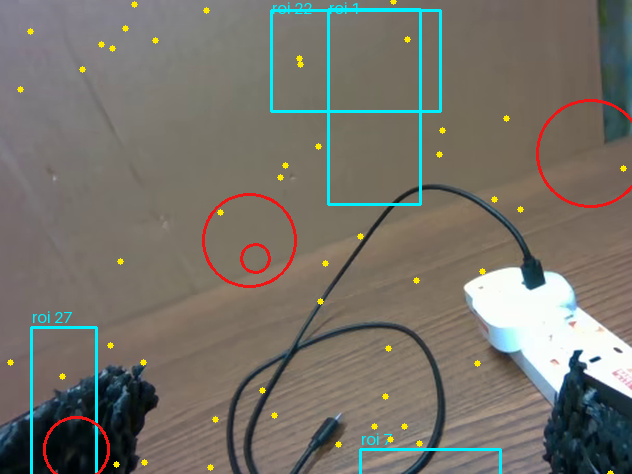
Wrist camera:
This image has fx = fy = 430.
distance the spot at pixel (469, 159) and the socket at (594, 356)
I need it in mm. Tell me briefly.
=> approx 403mm
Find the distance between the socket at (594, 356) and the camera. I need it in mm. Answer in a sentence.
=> Its depth is about 269mm.
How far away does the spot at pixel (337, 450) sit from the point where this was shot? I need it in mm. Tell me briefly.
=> Depth: 313mm.
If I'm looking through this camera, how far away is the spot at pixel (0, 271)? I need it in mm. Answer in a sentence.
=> It's about 627mm away.
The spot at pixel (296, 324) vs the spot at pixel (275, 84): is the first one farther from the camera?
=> No
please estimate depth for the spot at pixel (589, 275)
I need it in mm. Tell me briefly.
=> Depth: 377mm.
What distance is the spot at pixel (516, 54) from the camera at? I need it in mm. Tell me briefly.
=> 570mm from the camera.
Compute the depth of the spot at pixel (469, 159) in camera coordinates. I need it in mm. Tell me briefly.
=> Looks like 619mm.
